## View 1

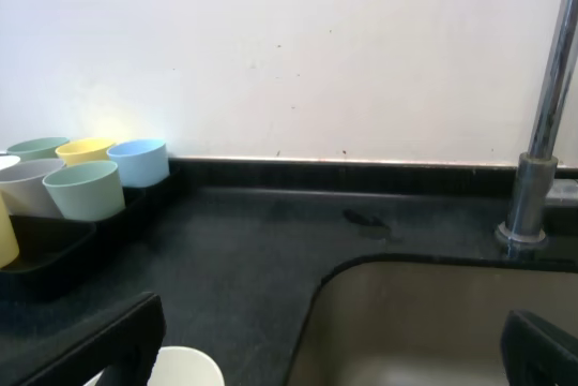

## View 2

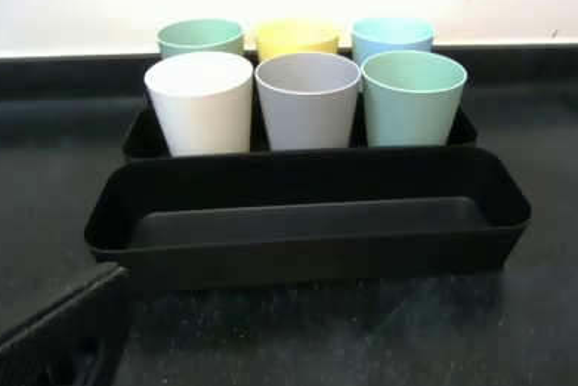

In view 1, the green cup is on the left.
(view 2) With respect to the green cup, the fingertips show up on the left side of the frame.
